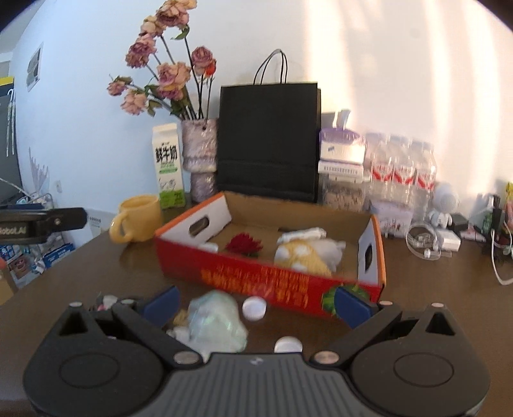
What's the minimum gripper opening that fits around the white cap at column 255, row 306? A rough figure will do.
3 cm
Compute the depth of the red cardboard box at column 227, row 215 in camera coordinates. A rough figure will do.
54 cm
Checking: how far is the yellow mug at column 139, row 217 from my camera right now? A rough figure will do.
45 cm
